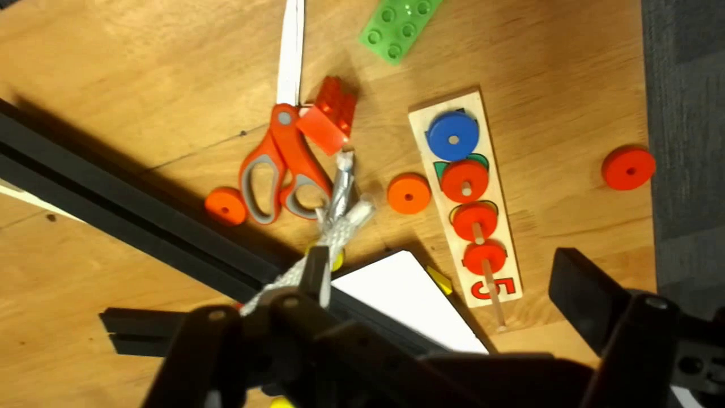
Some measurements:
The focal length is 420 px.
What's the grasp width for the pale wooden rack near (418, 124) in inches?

2.2

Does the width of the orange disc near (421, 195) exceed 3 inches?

no

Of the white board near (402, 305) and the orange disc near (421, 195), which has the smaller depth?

orange disc

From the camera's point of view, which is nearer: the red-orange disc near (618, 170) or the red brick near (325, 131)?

red brick

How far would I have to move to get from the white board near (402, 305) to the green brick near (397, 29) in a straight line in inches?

10.0

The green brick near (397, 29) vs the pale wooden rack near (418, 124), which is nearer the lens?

green brick

